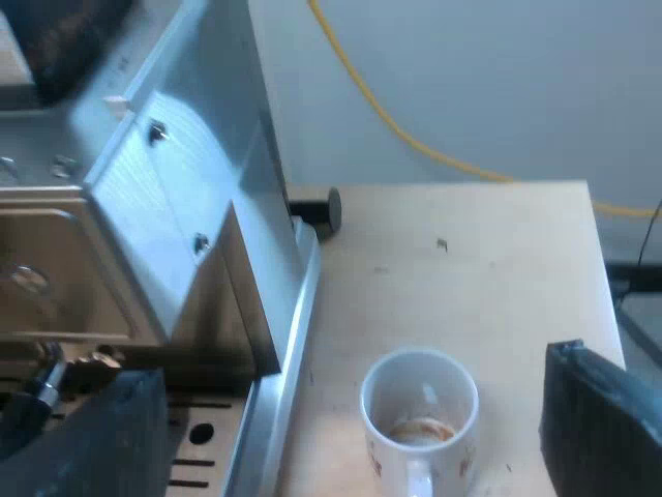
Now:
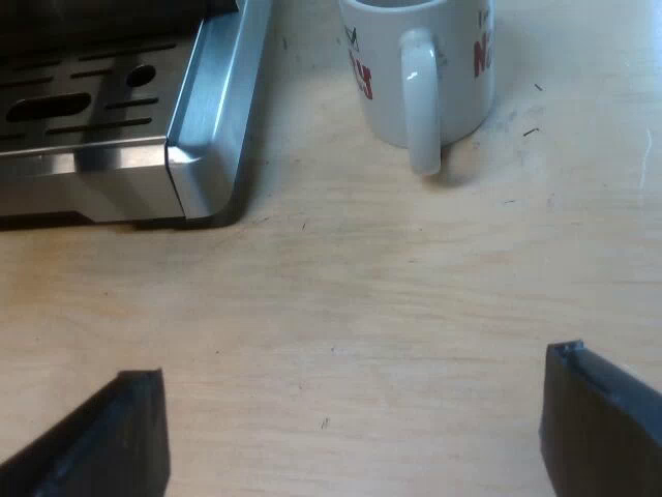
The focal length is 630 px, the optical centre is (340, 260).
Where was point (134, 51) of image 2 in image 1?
[198, 404]
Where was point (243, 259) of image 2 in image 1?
out of view
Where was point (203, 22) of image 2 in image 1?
[253, 385]
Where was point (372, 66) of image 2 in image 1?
[384, 467]
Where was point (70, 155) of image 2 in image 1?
out of view
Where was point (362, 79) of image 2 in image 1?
[374, 464]
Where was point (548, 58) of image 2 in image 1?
[517, 438]
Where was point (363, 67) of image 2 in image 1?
[376, 461]
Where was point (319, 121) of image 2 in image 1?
[334, 467]
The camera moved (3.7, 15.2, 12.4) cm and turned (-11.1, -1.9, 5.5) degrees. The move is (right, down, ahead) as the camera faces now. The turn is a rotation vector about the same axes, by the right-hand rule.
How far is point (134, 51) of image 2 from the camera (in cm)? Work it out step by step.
Match in image 1: (198, 404)
Lens distortion: small
With the camera's turn undone = (198, 404) rotated by (11.1, 1.9, -5.5) degrees = (231, 291)
Shift in y = 291 - 51 = 240 px
Pixels from centre = 291 - 260 = 31 px
Depth = (focal length * move down - pixels from centre * move ahead) / shift = (630 * 15.2 - 31 * 12.4) / 240 = (9576 - 384.4) / 240 = 9191.6 / 240 = 38.3 cm
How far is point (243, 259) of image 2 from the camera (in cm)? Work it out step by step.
Match in image 1: out of view, so can't triangulate
Depth ~ 35.4 cm
